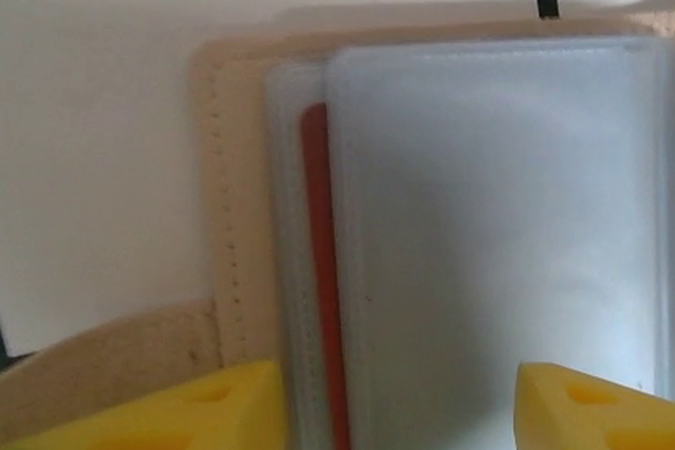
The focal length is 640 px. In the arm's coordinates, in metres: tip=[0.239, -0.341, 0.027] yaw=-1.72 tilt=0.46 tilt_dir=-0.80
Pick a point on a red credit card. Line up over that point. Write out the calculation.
Red credit card: at (314, 120)
Spot straight below the gripper: (381, 363)
Error right in the picture ≈ -0.011 m
Error up in the picture ≈ 0.040 m
Picture right, in the arm's axes = (cos(yaw), sin(yaw)) = (cos(-1.72), sin(-1.72)) = (-0.149, -0.989)
Picture up, in the arm's axes = (-sin(yaw), cos(yaw)) = (0.989, -0.149)
Move = error right × picture right + error up × picture up = -0.011 × (-0.149, -0.989) + 0.040 × (0.989, -0.149) = (0.041, 0.005) m
New position = tip + move = (0.239, -0.341) + (0.041, 0.005) = (0.280, -0.336) m
Distance to move = √(0.041² + 0.005²) = 0.041 m
Lined up before the move (within 0.02 m)? 0.041 ≥ 0.02, so no
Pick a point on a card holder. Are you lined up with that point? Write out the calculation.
Card holder: at (512, 176)
Spot straight below the gripper: (381, 363)
Error right in the picture ≈ 0.022 m
Error up in the picture ≈ 0.031 m
Picture right, in the arm's axes = (cos(yaw), sin(yaw)) = (cos(-1.72), sin(-1.72)) = (-0.149, -0.989)
Picture up, in the arm's axes = (-sin(yaw), cos(yaw)) = (0.989, -0.149)
Move = error right × picture right + error up × picture up = 0.022 × (-0.149, -0.989) + 0.031 × (0.989, -0.149) = (0.027, -0.026) m
New position = tip + move = (0.239, -0.341) + (0.027, -0.026) = (0.266, -0.367) m
Distance to move = √(0.027² + (-0.026)²) = 0.037 m
Lined up (within 0.02 m)? 0.037 ≥ 0.02, so no
